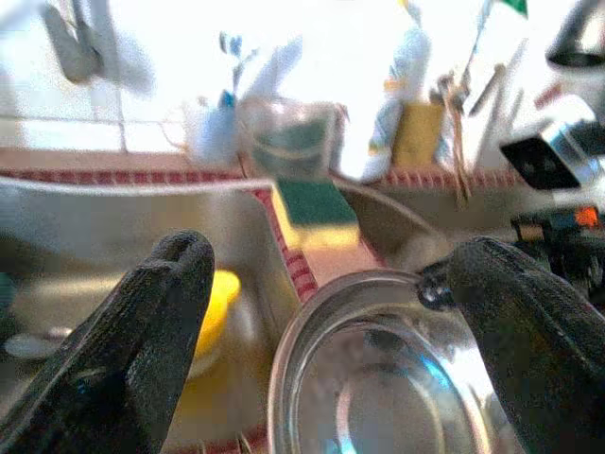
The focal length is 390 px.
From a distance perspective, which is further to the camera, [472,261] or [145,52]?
[145,52]

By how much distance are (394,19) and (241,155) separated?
0.232m

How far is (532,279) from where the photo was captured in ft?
0.251

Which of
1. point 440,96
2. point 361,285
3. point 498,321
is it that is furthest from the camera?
point 440,96

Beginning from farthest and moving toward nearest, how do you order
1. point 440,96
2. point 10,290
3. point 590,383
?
1. point 440,96
2. point 10,290
3. point 590,383

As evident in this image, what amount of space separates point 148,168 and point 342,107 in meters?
0.246

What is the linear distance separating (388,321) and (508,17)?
1.539 feet

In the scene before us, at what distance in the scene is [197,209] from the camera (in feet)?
1.494

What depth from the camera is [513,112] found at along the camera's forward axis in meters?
0.628

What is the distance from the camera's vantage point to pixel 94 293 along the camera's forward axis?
465 millimetres

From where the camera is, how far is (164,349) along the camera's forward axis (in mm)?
69

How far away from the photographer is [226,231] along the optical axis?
18.53 inches

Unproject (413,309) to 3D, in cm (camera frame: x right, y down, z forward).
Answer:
(6.4, 5.2, 23.0)

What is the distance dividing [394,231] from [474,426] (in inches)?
13.78

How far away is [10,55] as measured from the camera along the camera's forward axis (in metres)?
0.408

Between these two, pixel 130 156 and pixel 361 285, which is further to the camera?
pixel 130 156

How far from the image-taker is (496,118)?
21.92 inches

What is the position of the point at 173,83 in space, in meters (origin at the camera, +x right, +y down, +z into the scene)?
(-0.164, -0.172, 0.466)

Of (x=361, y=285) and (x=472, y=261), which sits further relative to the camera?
(x=361, y=285)

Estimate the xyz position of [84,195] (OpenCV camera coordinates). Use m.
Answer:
(-0.244, -0.031, 0.416)

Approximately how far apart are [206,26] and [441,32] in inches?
12.45

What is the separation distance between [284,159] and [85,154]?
9.95 inches

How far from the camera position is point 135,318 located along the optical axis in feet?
0.207
